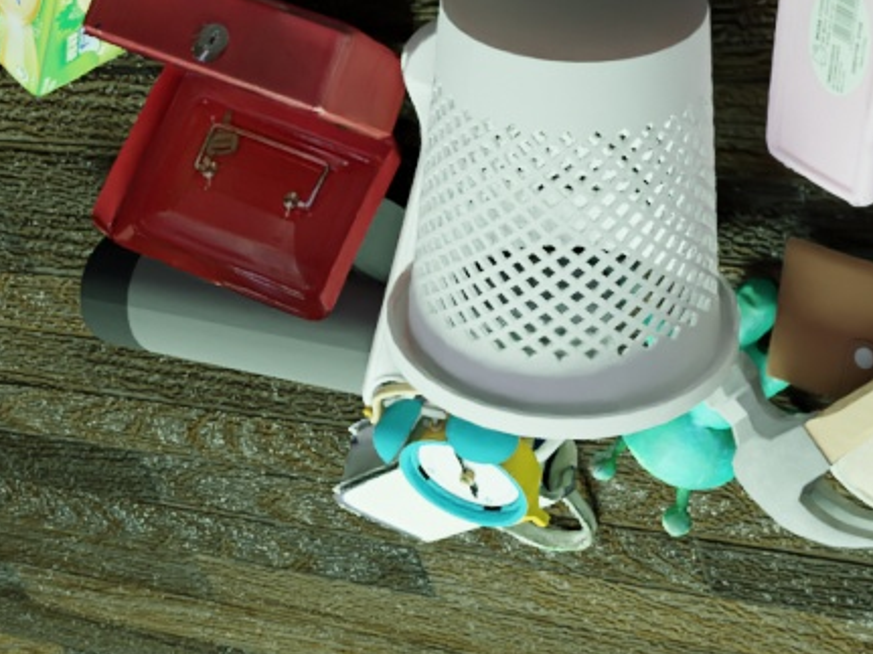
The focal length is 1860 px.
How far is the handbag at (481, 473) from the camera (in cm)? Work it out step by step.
Edge pixels: (350, 448), (598, 522)
True size across the line of sight: about 17.9 cm
Size in the image = sqrt((598 - 350)^2 + (522 - 448)^2) = 259 px
Depth = focal length * true size / size in the image = 1860 * 17.9 / 259 = 128.5 cm
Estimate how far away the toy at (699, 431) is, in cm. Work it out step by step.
Edge pixels: (771, 280), (600, 482)
True size across the line of sight: about 16.1 cm
Size in the image = sqrt((771 - 600)^2 + (482 - 280)^2) = 265 px
Depth = focal length * true size / size in the image = 1860 * 16.1 / 265 = 113.0 cm
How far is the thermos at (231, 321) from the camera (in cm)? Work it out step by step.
Edge pixels: (80, 280), (373, 340)
True size across the line of sight: about 20.0 cm
Size in the image = sqrt((373 - 80)^2 + (340 - 280)^2) = 299 px
Depth = focal length * true size / size in the image = 1860 * 20.0 / 299 = 124.4 cm
